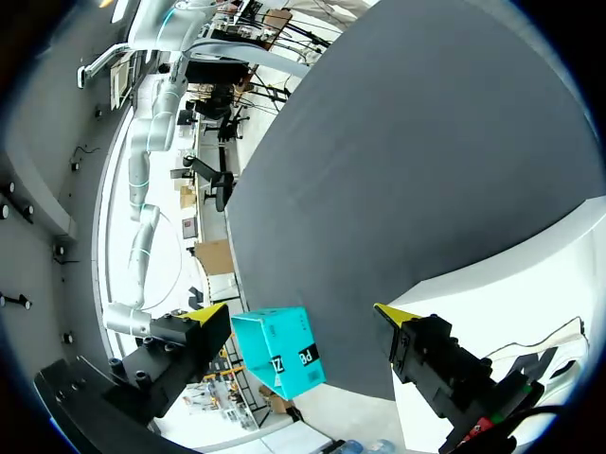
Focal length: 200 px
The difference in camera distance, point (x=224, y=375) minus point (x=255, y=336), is 1.393 m.
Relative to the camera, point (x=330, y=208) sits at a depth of 0.486 m.
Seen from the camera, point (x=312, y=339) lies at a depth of 0.576 m.
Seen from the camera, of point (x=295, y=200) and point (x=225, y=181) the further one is point (x=225, y=181).
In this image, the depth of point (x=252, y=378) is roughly 2.875 m.
